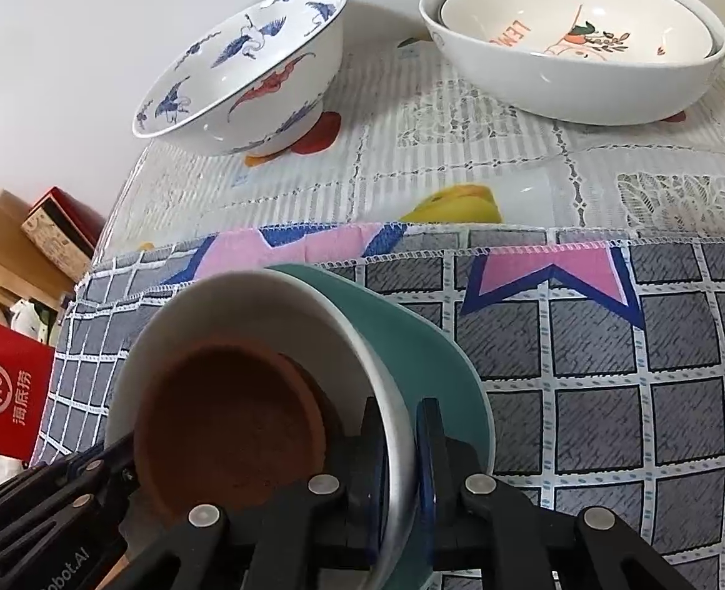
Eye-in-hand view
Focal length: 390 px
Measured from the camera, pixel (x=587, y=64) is 122mm away.
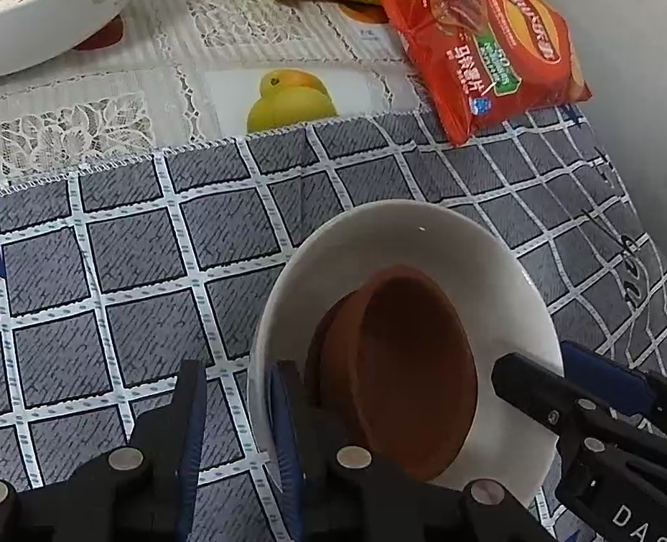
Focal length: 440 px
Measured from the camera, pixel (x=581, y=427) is 118mm away.
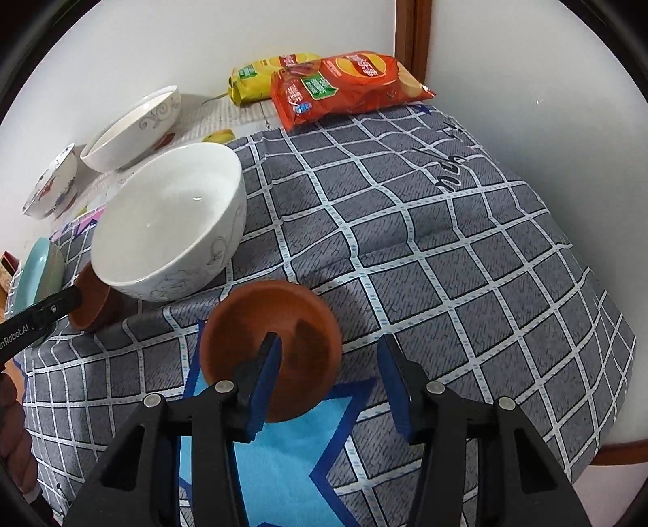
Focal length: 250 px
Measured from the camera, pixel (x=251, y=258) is 170mm away.
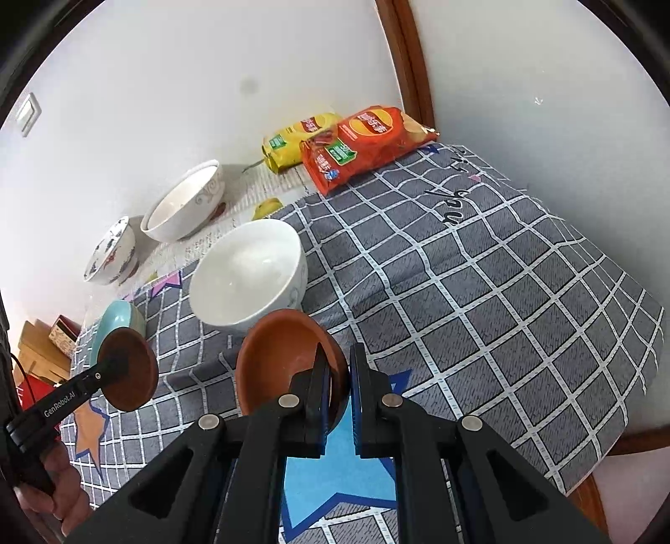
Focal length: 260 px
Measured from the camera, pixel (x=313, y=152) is 335mm away.
